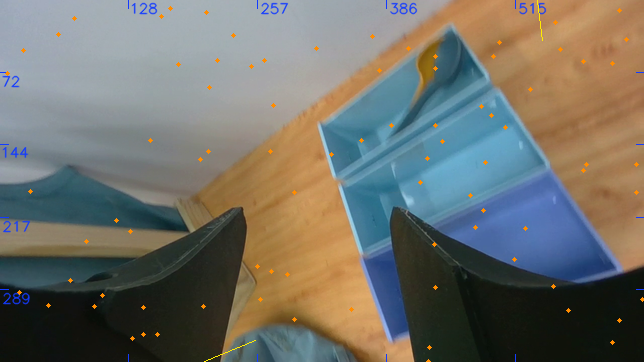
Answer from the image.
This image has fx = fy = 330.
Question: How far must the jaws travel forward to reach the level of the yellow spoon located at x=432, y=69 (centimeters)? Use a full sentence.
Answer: The yellow spoon located at x=432, y=69 lies ahead of the gripper tips, along the gripper axis, by 20.0 centimeters.

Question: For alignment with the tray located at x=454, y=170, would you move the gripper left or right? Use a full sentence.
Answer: For alignment with the tray located at x=454, y=170, the direction of travel is right.

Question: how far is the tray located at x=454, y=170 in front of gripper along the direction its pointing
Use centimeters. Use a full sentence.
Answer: For the fingertips to be even with the tray located at x=454, y=170, the arm must advance 13.9 centimeters.

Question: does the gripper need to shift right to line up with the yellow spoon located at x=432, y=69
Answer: yes

